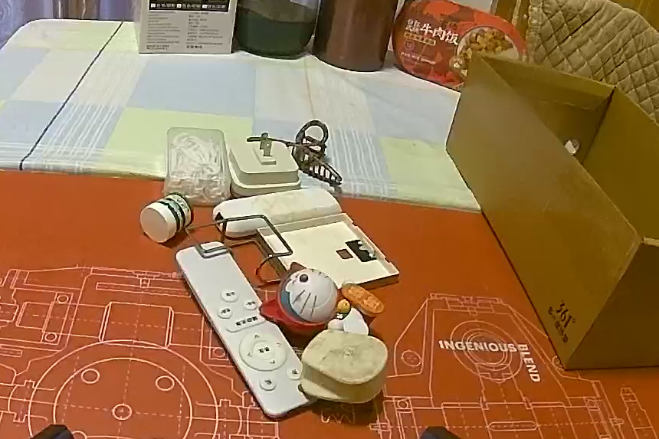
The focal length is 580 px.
Question: With only a small cloth at hand, which would be harder to cover completely, the white remote or the cardboard box at (635, 257)?
Answer: the cardboard box

Question: If the cardboard box at (635, 257) were shoved to the left across the picture, would it head toward the middle or the edge?
Answer: the middle

Question: Someone mistakenly called the smaller of these two the bigger one. Which did they call bigger, the cardboard box at (635, 257) or the white remote?
Answer: the white remote

